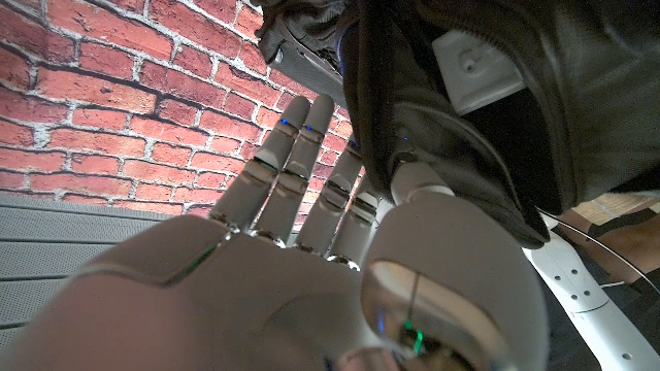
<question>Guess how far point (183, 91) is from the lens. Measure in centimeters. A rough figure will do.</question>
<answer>About 60 centimeters from the camera.</answer>
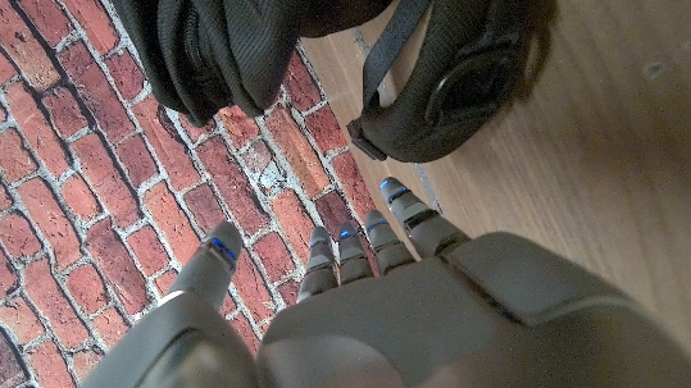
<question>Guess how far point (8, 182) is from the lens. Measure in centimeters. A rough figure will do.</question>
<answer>About 48 centimeters from the camera.</answer>
